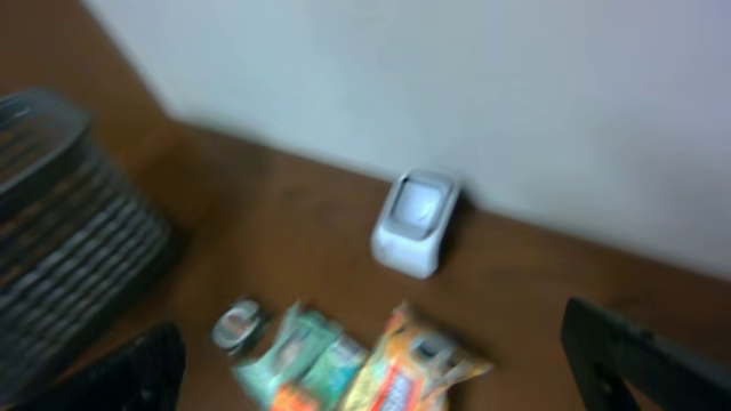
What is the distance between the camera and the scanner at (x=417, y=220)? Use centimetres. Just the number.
50.6
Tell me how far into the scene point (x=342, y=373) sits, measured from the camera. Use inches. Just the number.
17.4
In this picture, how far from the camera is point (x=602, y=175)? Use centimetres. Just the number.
41.9
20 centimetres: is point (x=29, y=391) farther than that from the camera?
yes
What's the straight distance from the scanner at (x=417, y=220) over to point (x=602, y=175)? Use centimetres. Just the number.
22.4
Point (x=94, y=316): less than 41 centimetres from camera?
no
